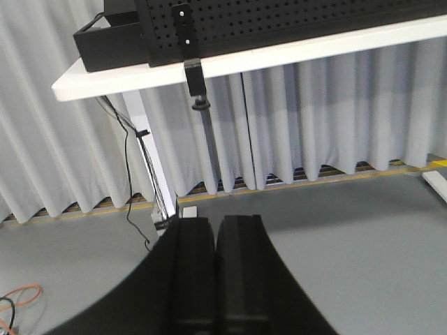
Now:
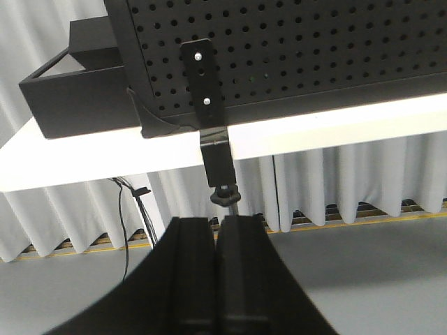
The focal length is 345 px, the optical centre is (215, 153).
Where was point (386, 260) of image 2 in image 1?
[341, 207]
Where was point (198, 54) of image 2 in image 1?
[182, 12]
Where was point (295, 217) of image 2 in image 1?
[268, 179]
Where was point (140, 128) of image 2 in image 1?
[147, 62]
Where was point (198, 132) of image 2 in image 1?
[182, 63]
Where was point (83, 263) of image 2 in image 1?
[89, 222]
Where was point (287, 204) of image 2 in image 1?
[261, 166]
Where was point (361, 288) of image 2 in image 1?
[319, 227]
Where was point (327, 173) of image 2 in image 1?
[294, 139]
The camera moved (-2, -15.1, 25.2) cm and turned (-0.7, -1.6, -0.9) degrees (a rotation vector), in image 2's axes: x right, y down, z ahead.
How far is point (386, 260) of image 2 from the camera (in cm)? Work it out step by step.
Same point in image 1: (341, 207)
Lens distortion: small
With the camera's turn undone = (341, 207) rotated by (0.7, 1.6, 0.9) degrees = (351, 205)
Disparity in y = 205 - 260 = -55 px
Pixels from centre = 205 - 153 = 52 px
Depth = (focal length * move down - pixels from centre * move ahead) / disparity = (345 * (-15.1) - 52 * 25.2) / (-55) = (-5209.5 - 1310.4) / (-55) = -6519.9 / (-55) = 118.5 cm
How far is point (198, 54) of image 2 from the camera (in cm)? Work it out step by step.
Same point in image 1: (182, 12)
Lens distortion: small
With the camera's turn undone = (182, 12) rotated by (0.7, 1.6, 0.9) degrees = (194, 7)
Disparity in y = 7 - 54 = -47 px
Pixels from centre = 7 - 153 = -146 px
Depth = (focal length * move down - pixels from centre * move ahead) / disparity = (345 * (-15.1) - (-146) * 25.2) / (-47) = (-5209.5 - (-3679.2)) / (-47) = -1530.3 / (-47) = 32.6 cm
